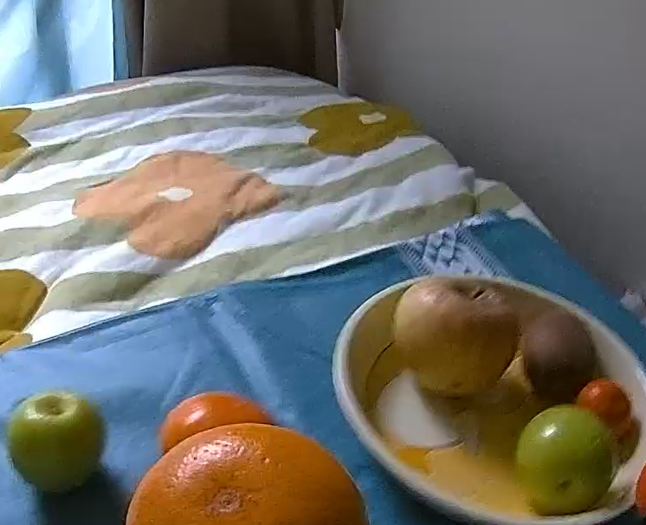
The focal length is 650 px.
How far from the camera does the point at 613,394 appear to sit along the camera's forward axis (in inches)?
13.62

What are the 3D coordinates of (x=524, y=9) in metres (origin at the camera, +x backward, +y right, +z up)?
(-1.058, 0.361, 0.463)

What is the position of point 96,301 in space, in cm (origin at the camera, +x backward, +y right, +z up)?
(-73.3, -26.6, -4.1)

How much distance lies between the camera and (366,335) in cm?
38.5

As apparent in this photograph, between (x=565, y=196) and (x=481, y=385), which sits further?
(x=565, y=196)

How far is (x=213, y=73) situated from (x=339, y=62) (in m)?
0.363

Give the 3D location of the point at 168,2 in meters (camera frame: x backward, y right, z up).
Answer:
(-1.380, -0.332, 0.613)

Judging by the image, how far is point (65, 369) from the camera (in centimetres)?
37.6

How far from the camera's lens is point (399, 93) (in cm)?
143.5

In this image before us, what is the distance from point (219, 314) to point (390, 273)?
138mm

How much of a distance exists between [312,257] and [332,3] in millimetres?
910

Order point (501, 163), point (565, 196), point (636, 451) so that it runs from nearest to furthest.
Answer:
point (636, 451), point (565, 196), point (501, 163)

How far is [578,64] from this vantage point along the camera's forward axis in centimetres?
99.4

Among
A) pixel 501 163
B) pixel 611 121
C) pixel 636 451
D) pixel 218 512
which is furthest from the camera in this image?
pixel 501 163

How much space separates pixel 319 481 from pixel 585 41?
40.80 inches

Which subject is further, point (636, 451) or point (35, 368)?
point (35, 368)

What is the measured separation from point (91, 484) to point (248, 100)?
101.9 cm

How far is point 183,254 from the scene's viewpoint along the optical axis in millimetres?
828

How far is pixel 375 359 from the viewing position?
38.6 centimetres

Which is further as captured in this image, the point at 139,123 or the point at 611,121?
the point at 139,123

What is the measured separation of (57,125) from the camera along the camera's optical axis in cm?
109.7

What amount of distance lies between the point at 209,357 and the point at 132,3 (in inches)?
49.83

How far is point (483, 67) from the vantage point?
1187 mm
